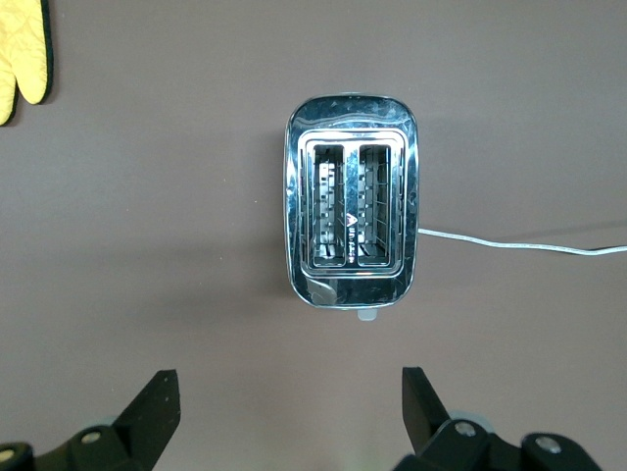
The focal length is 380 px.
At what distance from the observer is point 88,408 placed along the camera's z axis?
26.09 inches

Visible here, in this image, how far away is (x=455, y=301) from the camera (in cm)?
63.4

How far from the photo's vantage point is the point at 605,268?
0.62 meters

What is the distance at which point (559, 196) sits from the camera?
0.61 meters

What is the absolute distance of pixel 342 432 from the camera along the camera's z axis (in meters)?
0.67

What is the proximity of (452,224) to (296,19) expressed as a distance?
40.2 cm

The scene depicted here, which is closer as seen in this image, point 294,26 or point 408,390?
point 408,390

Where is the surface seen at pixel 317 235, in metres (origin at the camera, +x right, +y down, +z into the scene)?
(0.002, -0.001, 0.456)

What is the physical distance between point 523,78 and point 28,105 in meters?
0.77

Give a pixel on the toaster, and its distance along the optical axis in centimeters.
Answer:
(351, 211), 44.5 centimeters

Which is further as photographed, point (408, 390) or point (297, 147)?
point (297, 147)

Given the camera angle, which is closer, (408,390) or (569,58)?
(408,390)

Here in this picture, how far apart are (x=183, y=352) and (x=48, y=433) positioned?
0.29 m

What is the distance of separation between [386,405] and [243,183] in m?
0.45

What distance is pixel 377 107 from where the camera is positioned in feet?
1.37

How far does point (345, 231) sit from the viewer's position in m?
0.45

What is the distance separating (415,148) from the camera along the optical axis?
1.398ft

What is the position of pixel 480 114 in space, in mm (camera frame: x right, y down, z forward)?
(258, -192, 591)
